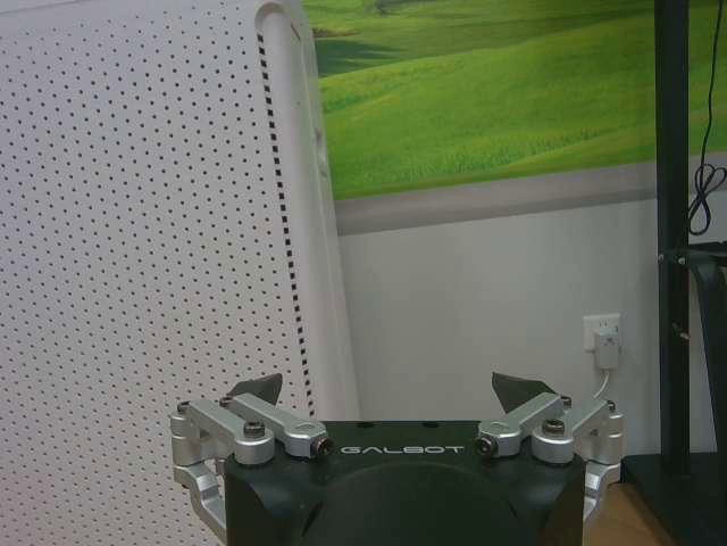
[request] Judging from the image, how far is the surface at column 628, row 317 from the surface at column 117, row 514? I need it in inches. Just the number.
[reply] 42.6
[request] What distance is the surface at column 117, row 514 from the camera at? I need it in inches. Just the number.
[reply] 24.3
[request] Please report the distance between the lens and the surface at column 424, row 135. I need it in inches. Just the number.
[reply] 40.0
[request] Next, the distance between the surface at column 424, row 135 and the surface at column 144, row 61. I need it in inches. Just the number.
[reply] 25.1
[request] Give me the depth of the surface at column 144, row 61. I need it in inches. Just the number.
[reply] 20.3
